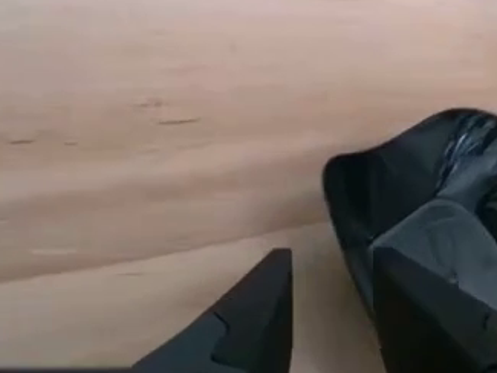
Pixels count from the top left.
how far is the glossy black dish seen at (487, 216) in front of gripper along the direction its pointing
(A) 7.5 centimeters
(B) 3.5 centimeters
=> (B)
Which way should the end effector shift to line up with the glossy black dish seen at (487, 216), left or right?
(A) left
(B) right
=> (B)
